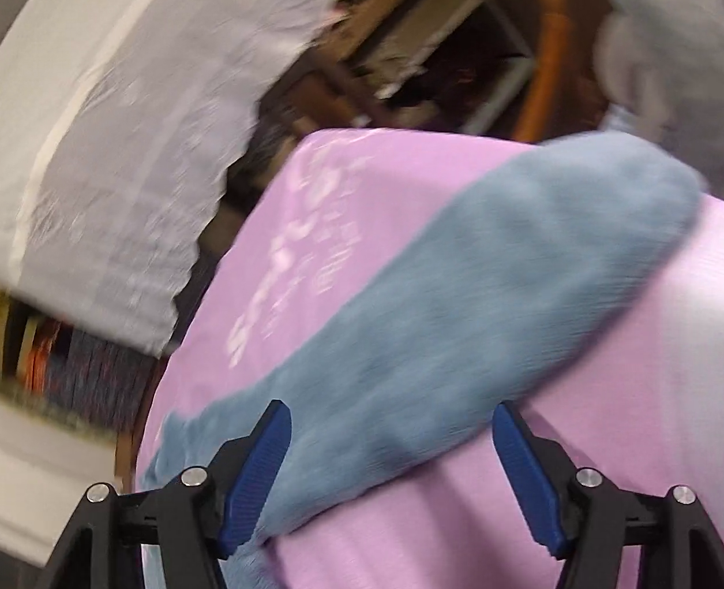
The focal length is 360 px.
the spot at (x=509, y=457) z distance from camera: 9.0 cm.
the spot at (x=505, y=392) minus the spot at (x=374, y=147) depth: -20.1 cm.
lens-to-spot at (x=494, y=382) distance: 12.1 cm.
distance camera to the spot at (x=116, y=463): 120.8 cm.
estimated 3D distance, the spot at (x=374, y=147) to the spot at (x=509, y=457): 30.0 cm.
